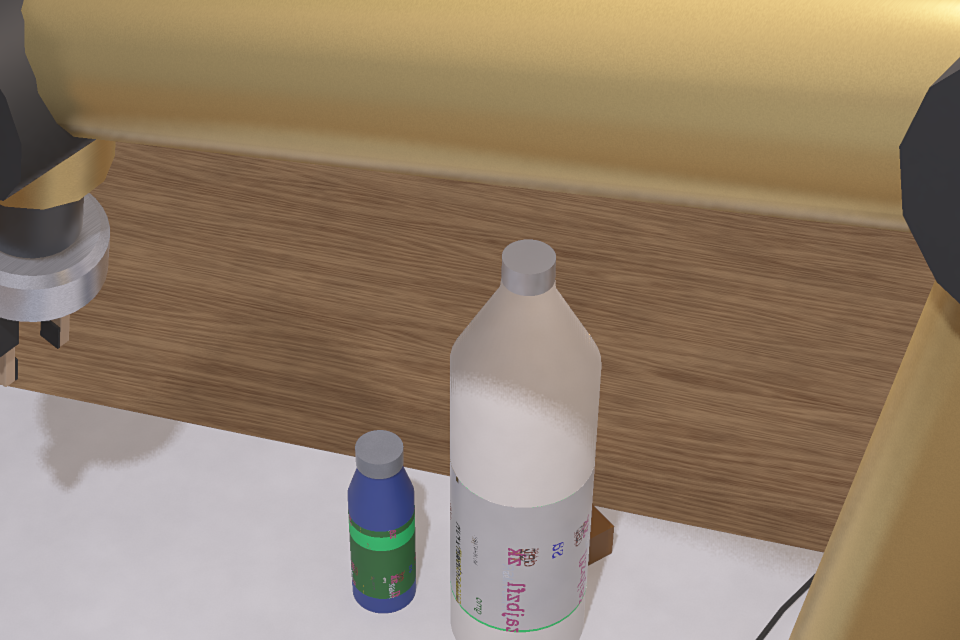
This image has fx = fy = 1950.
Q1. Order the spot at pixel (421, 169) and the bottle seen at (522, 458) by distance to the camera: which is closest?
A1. The spot at pixel (421, 169).

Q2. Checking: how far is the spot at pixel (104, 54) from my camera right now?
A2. Approx. 81.5 centimetres.

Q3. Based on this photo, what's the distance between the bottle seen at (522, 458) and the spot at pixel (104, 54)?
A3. Approx. 40.5 centimetres.

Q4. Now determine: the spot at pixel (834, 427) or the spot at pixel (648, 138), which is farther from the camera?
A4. The spot at pixel (834, 427).

